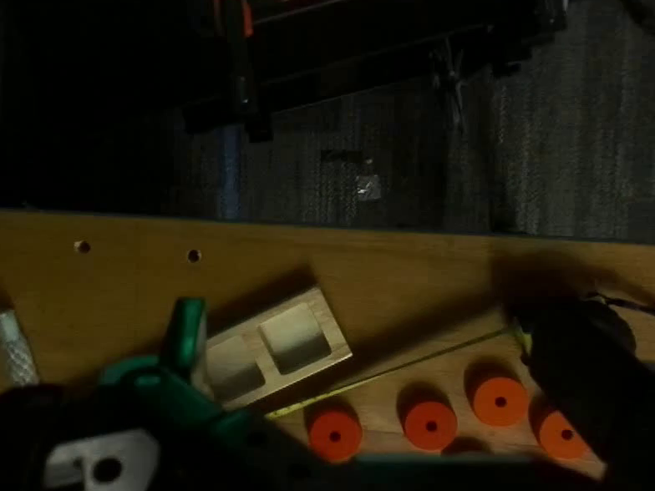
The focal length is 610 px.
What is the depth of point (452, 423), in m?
0.419
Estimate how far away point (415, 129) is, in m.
1.265
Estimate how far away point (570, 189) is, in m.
1.244
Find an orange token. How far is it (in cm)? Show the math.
Location: (430, 425)
Endpoints: (403, 426), (456, 426)
Apparent size = 456 - 403 = 53 px
True size ≈ 3.5 cm
Depth = focal length × true size / apparent size = 610 × 3.5 / 53 = 40.3 cm
